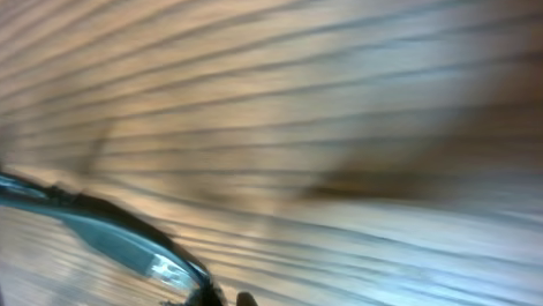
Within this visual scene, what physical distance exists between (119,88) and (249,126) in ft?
0.174

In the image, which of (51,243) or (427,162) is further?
(51,243)

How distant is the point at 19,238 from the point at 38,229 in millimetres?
27

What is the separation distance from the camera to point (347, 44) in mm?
93

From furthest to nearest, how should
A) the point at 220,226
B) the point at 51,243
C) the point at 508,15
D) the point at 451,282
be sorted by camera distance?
the point at 51,243, the point at 220,226, the point at 451,282, the point at 508,15

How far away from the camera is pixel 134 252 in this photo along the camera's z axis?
153 millimetres

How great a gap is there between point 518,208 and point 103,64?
12.9 centimetres

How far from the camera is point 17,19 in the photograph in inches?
5.57

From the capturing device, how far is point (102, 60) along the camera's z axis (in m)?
0.129

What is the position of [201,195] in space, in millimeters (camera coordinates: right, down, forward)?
(-25, 15, 128)

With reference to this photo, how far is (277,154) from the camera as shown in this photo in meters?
0.110

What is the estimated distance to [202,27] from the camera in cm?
10.8

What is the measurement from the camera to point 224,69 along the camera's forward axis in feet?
0.357

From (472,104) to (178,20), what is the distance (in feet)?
0.264

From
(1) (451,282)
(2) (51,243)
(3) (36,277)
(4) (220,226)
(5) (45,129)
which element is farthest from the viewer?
(3) (36,277)

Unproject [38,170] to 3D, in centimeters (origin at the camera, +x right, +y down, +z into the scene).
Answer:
(-11.1, 0.8, 16.8)

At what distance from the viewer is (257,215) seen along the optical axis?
120 millimetres

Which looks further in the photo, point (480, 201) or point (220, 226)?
point (220, 226)

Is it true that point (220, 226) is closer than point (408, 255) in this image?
No

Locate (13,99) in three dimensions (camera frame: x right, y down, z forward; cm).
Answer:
(-11.7, -2.4, 16.0)

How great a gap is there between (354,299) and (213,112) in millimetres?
71

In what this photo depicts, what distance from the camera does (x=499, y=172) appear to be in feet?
0.287
